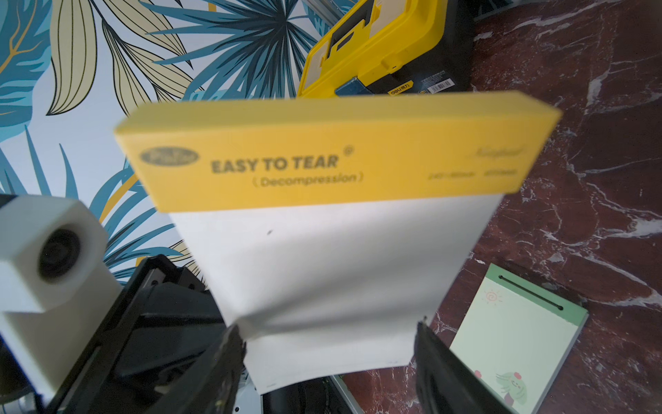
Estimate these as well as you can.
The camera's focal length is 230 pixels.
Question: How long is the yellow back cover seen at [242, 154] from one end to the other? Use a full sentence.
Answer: The overall length of the yellow back cover seen at [242, 154] works out to 94 mm.

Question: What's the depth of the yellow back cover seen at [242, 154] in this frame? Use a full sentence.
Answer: The estimated depth of the yellow back cover seen at [242, 154] from the camera is 51 mm.

